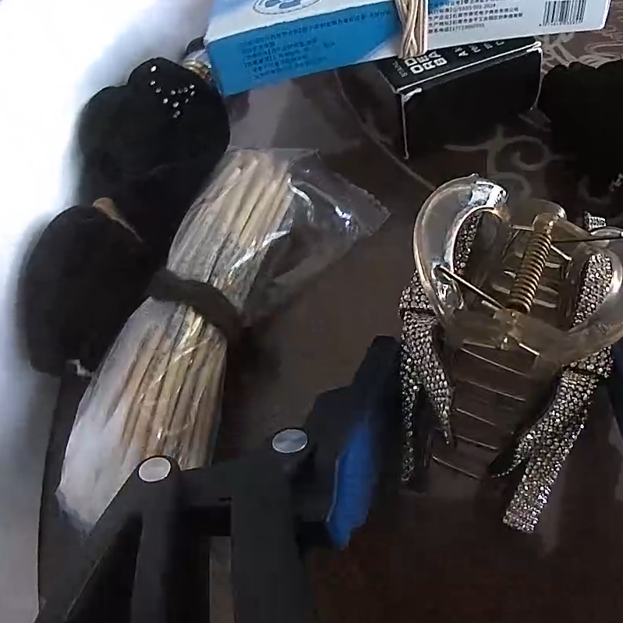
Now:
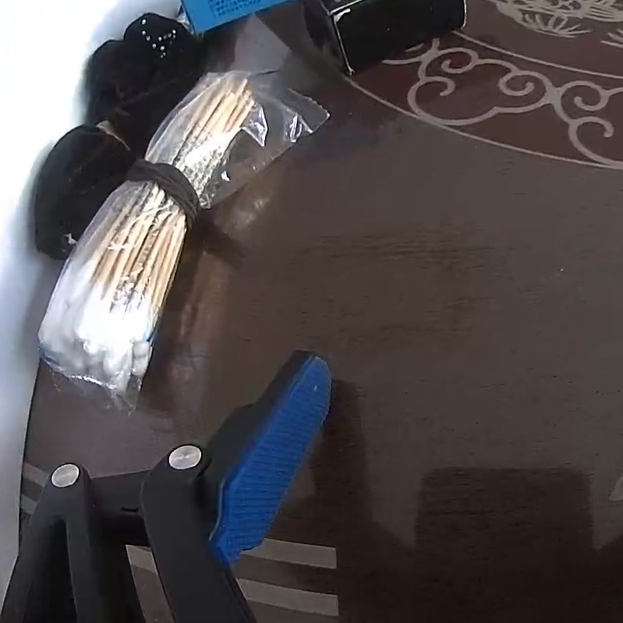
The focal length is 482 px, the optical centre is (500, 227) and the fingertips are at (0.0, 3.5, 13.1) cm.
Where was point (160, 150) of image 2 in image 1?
[188, 258]
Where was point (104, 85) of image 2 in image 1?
[103, 148]
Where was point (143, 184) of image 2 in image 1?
[172, 307]
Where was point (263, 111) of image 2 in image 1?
[313, 207]
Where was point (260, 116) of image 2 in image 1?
[309, 214]
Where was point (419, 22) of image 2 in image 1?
[489, 105]
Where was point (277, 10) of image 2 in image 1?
[322, 74]
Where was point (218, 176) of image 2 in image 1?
[261, 289]
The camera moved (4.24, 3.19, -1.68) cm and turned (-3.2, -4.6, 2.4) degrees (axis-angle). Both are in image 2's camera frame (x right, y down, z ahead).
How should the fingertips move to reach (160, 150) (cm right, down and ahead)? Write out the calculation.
Match in image 1: (188, 258)
Lens distortion: too large to triangulate
Estimated depth ≈ 13.4 cm
Right of the camera ≈ -11.7 cm
Down from the camera ≈ -2.6 cm
From the fingertips = (right, down, depth) - fingertips = (-11.7, -2.6, 13.4) - (0.0, 3.5, 13.1) = (-11.7, -6.1, 0.3) cm
If I closed now, would that point be between the fingertips? no
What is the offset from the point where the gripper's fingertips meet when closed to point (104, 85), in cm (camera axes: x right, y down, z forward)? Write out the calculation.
Match in image 1: (103, 148)
Lens distortion: too large to triangulate
Estimated depth ≈ 14.2 cm
Right of the camera ≈ -16.4 cm
Down from the camera ≈ -5.9 cm
From the fingertips = (right, down, depth) - fingertips = (-16.4, -5.9, 14.2) - (0.0, 3.5, 13.1) = (-16.4, -9.4, 1.1) cm
If I closed now, would that point be between the fingertips? no
